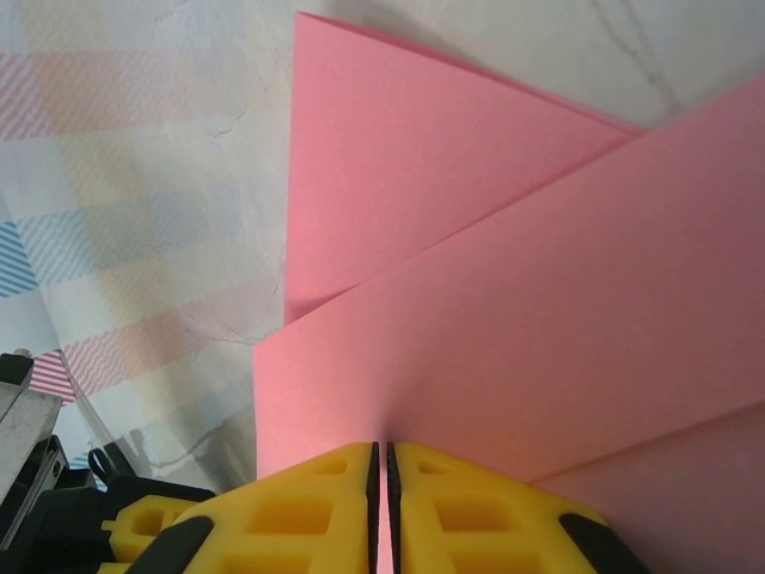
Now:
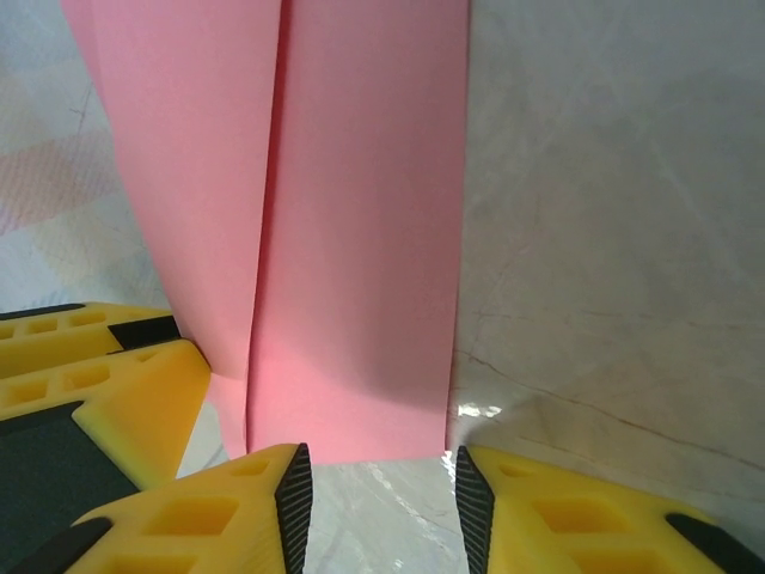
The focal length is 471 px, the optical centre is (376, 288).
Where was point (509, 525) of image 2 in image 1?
on the gripper
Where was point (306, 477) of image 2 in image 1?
on the gripper
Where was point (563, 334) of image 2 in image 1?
out of view
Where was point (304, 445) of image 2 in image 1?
on the gripper
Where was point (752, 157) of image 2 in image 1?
out of view
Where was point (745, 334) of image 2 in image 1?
out of view
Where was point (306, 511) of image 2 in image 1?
on the gripper
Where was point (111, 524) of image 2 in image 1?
on the gripper
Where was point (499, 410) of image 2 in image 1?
moved
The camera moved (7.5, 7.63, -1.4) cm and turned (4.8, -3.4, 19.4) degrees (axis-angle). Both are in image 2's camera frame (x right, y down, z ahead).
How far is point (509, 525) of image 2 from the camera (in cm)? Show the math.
In image 1: it moves with the camera, so can't triangulate
Depth ≈ 6.1 cm
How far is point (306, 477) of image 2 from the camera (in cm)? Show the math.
In image 1: it moves with the camera, so can't triangulate
Depth ≈ 9.1 cm
